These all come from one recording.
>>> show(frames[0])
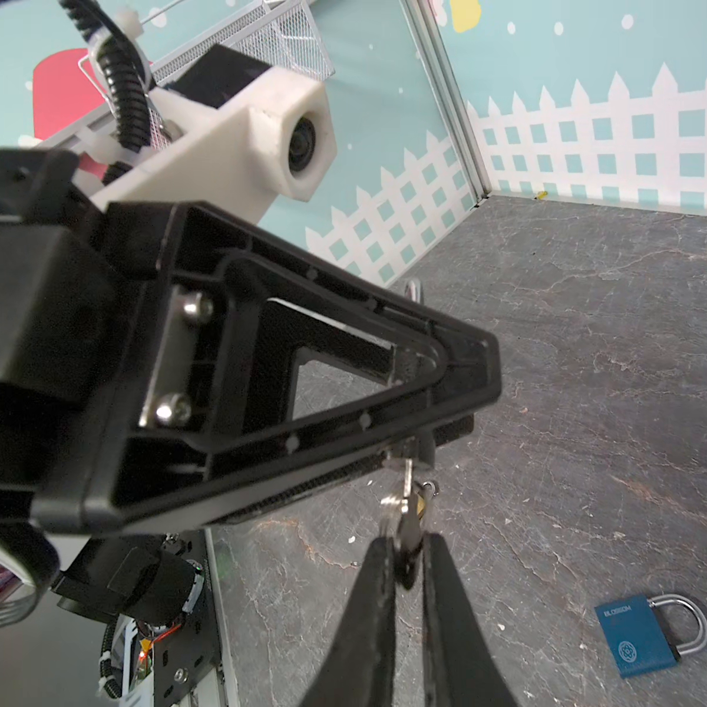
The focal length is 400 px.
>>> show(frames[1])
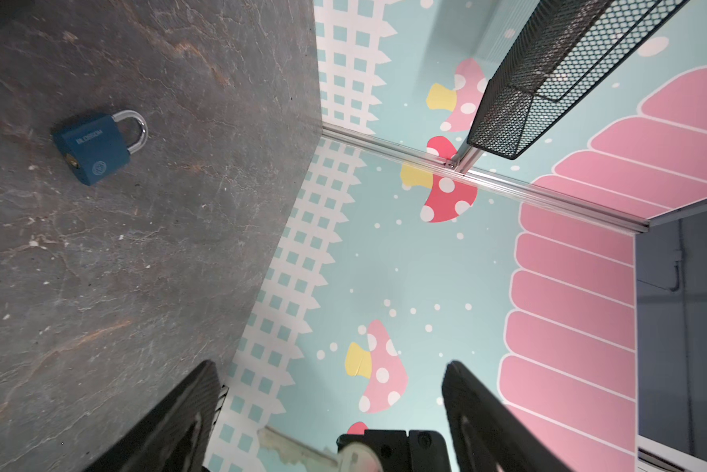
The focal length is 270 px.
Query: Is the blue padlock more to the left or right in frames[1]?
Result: left
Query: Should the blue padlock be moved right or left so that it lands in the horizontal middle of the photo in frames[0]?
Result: left
